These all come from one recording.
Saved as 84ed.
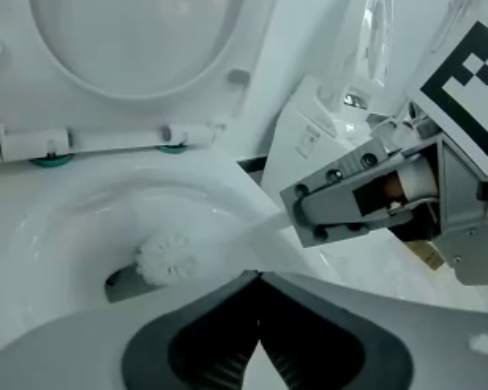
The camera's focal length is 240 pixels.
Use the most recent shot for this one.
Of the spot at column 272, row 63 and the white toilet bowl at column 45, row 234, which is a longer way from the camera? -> The spot at column 272, row 63.
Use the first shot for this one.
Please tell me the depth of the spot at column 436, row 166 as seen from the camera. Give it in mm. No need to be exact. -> 114mm.
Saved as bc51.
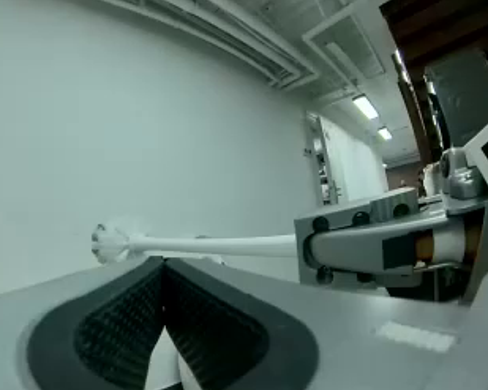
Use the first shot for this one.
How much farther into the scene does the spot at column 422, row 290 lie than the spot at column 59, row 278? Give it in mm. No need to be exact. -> 936mm.
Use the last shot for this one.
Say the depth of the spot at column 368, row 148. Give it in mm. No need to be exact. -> 5354mm.
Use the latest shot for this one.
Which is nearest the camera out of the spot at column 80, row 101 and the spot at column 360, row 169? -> The spot at column 80, row 101.
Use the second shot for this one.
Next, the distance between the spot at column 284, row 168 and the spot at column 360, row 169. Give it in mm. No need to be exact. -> 2701mm.
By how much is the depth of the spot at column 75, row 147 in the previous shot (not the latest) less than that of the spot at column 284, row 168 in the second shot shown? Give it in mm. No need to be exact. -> 2269mm.
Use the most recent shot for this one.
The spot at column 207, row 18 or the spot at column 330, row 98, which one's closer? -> The spot at column 207, row 18.
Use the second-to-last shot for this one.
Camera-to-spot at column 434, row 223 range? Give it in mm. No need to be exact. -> 135mm.
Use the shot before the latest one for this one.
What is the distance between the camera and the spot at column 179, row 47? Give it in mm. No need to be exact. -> 249mm.
